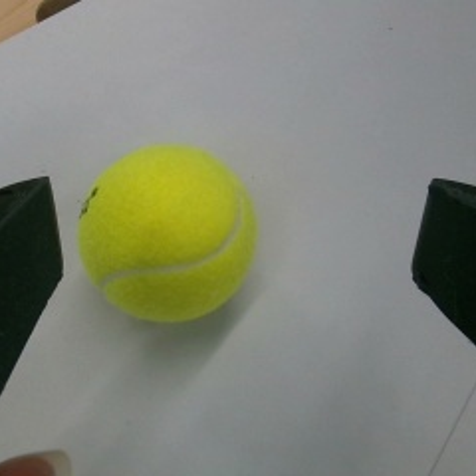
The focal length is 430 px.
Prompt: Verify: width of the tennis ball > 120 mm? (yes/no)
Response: no

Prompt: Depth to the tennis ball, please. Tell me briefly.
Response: I'd say 134 mm.

